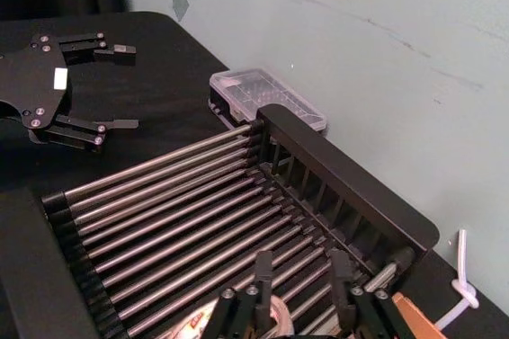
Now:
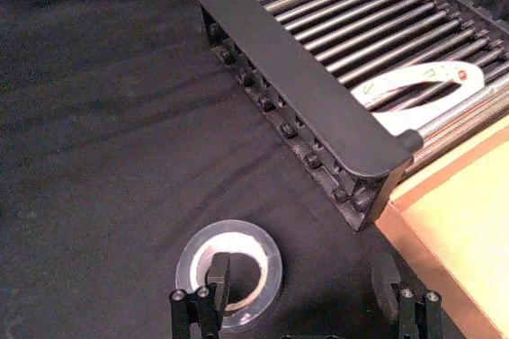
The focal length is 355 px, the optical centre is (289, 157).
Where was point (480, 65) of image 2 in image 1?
[315, 278]
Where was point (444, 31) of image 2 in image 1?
[287, 238]
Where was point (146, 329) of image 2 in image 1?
out of view
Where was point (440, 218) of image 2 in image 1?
out of view
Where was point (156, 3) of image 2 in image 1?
out of view
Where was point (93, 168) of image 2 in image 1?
out of view
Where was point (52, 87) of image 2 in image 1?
out of view
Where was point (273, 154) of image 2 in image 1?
out of view
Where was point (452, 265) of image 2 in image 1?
out of view
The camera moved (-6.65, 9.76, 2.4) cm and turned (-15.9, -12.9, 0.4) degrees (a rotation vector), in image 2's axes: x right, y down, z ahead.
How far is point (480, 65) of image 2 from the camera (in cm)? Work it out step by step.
In image 1: (315, 278)
Lens distortion: small
Without the rotation = (315, 278) rotated by (15.9, 12.9, -0.4) degrees = (395, 177)
Shift in y = 177 - 65 = 112 px
Pixels from centre = 177 - 157 = 20 px
Depth = (focal length × move down - pixels from centre × move ahead) / shift = (355 × 9.76 - 20 × 2.4) / 112 = (3464.8 - 48) / 112 = 3416.8 / 112 = 30.5 cm
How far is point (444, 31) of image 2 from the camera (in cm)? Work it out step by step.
In image 1: (287, 238)
Lens distortion: small
Without the rotation = (287, 238) rotated by (15.9, 12.9, -0.4) degrees = (368, 138)
Shift in y = 138 - 31 = 107 px
Pixels from centre = 138 - 157 = -19 px
Depth = (focal length × move down - pixels from centre × move ahead) / shift = (355 × 9.76 - (-19) × 2.4) / 107 = (3464.8 - (-45.6)) / 107 = 3510.4 / 107 = 32.8 cm
